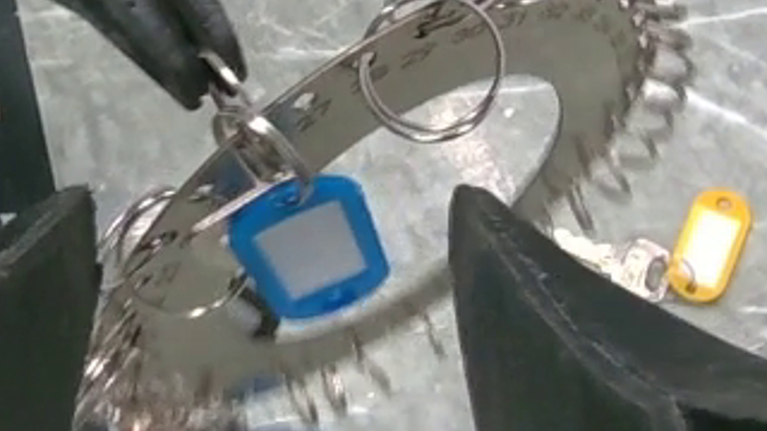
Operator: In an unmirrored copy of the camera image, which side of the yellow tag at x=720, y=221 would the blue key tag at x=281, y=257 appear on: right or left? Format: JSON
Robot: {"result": "left"}
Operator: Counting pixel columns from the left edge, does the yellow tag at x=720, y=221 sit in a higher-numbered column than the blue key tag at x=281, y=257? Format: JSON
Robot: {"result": "yes"}
